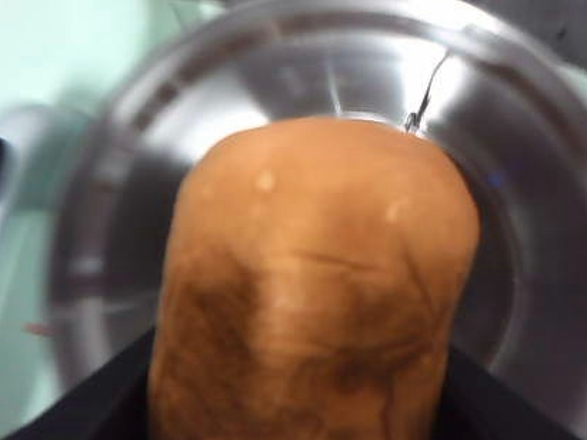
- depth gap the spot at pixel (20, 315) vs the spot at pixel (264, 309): 14 centimetres
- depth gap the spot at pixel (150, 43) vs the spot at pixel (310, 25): 7 centimetres
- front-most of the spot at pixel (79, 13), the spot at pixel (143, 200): The spot at pixel (143, 200)
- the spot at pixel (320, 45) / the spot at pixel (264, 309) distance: 10 centimetres
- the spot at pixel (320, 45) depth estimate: 17 centimetres
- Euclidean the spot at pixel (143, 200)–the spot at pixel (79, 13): 9 centimetres
